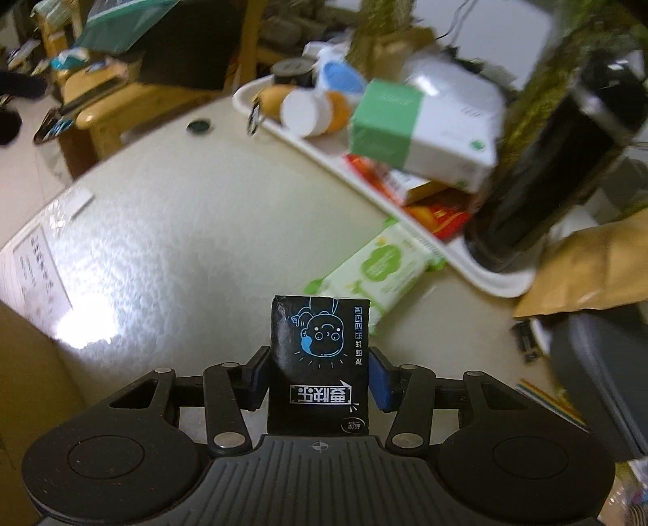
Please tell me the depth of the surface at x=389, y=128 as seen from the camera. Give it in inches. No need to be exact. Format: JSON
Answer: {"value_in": 9}
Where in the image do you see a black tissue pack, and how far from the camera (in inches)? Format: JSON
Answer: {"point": [320, 355], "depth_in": 5}
